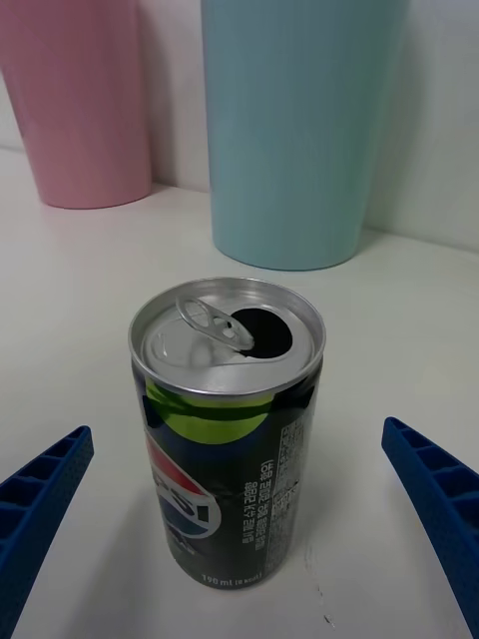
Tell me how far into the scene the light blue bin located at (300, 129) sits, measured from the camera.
28.7 centimeters
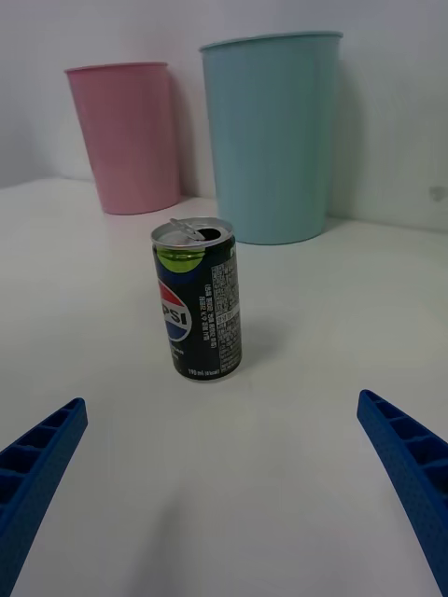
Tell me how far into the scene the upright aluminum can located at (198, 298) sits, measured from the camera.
22.5 centimeters
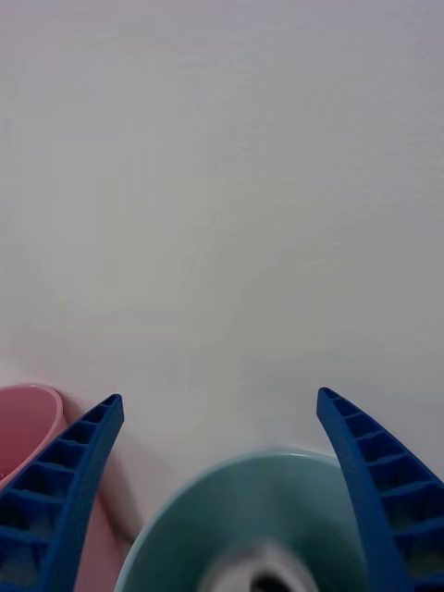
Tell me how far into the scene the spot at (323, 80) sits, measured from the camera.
14.9 centimeters
